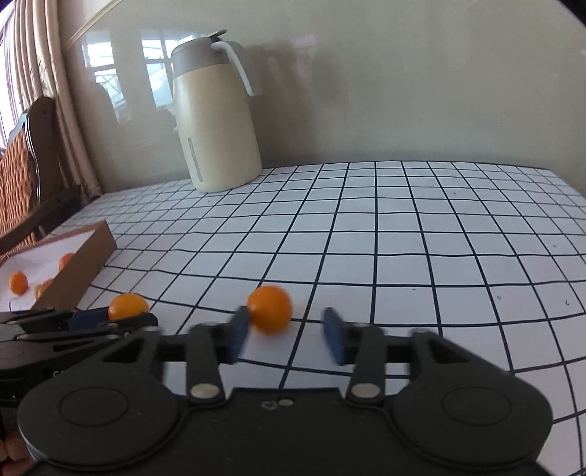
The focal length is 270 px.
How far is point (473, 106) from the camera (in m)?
0.354
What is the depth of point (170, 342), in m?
0.083
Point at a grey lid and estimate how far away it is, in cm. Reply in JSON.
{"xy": [192, 55], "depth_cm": 33.0}
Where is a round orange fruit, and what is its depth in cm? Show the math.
Position in the image: (269, 306)
Endpoints: (262, 285), (278, 332)
Span in the image = √((278 - 262)² + (332 - 285)²) = 50 px
True span ≈ 2.7 cm
Depth = focal length · true span / span in the image = 270 · 2.7 / 50 = 14.6 cm
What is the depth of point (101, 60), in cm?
48.1
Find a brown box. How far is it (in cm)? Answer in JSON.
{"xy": [72, 281], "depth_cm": 24.3}
